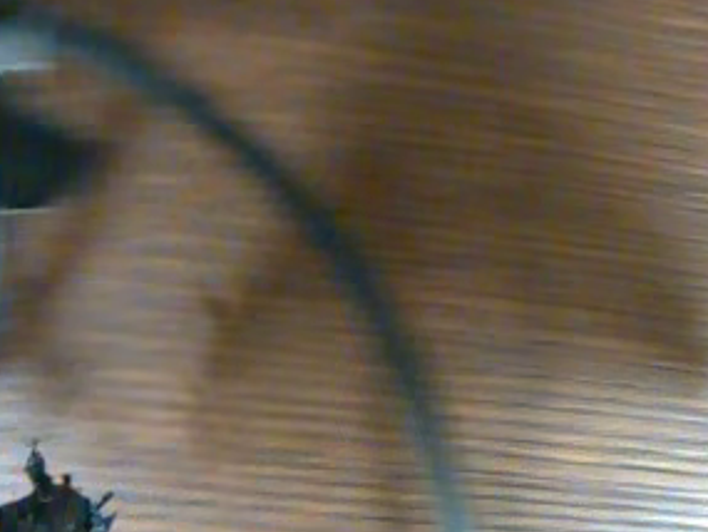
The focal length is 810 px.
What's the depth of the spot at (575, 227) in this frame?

Around 10.8cm.

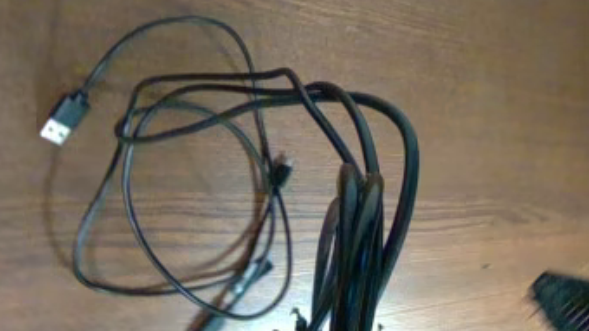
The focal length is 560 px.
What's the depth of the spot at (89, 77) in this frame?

Around 34.7cm.

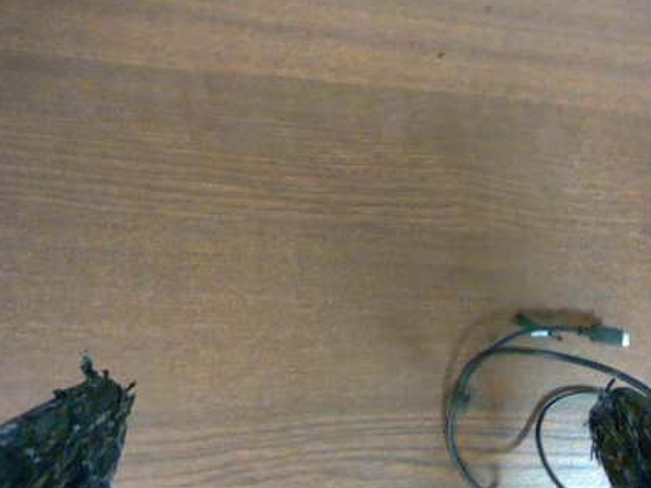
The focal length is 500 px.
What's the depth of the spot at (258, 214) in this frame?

Around 34.6cm.

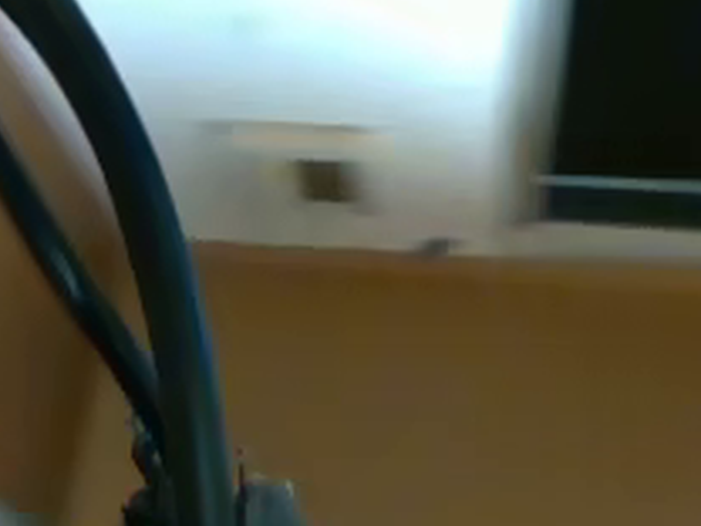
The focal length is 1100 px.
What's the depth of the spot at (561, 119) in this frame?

Around 92.7cm.

